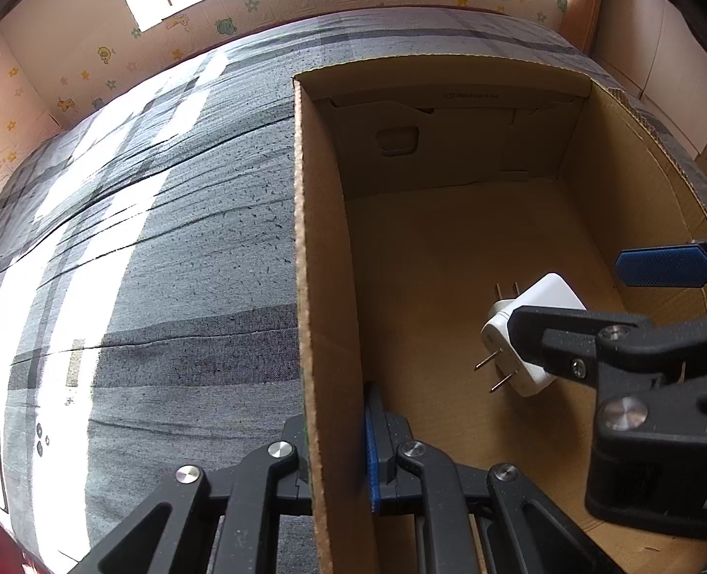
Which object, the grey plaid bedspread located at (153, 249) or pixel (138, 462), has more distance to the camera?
The farther one is the grey plaid bedspread located at (153, 249).
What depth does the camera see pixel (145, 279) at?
Looks like 23.9 cm.
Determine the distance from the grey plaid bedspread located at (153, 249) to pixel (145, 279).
The distance is about 3.6 cm.
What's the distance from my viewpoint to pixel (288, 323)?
Roughly 19.7 cm from the viewpoint.
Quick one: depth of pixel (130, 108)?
I'd estimate 49.6 cm.
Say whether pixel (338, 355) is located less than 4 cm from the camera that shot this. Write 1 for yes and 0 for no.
0
